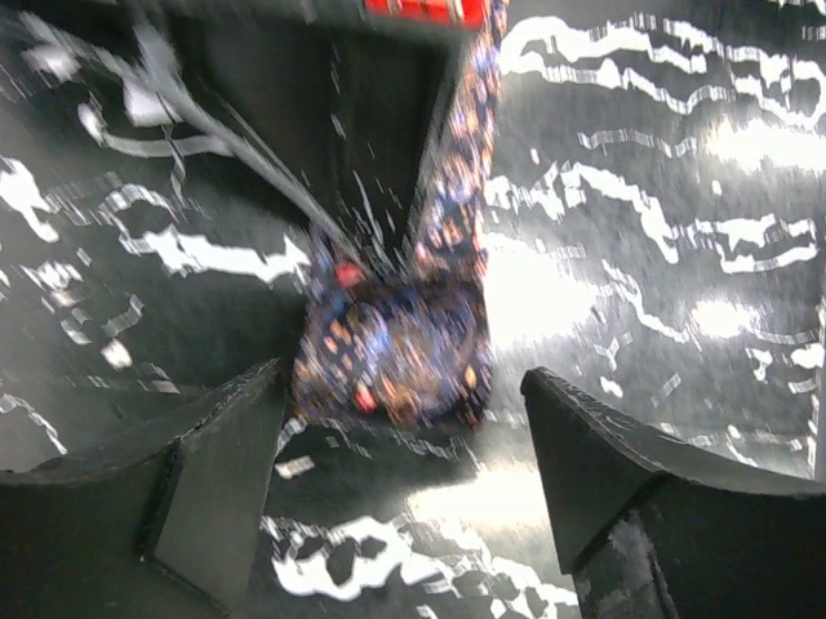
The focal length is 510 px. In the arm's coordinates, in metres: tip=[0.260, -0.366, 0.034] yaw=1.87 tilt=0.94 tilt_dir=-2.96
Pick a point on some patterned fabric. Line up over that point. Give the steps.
Patterned fabric: at (394, 351)
Going straight down, the gripper lands at: (408, 379)
Error right in the image ≈ -0.005 m
Error up in the image ≈ 0.009 m
Image right, in the arm's axes = (cos(yaw), sin(yaw)) = (cos(1.87), sin(1.87)) = (-0.295, 0.956)
Image up, in the arm's axes = (-sin(yaw), cos(yaw)) = (-0.956, -0.295)
Move = error right × image right + error up × image up = -0.005 × (-0.295, 0.956) + 0.009 × (-0.956, -0.295) = (-0.007, -0.007) m
Target = tip + move = (0.260, -0.366) + (-0.007, -0.007) = (0.253, -0.373) m
Distance to move = √((-0.007)² + (-0.007)²) = 0.010 m
Already lined up (within 0.02 m)? 0.010 < 0.02, so yes
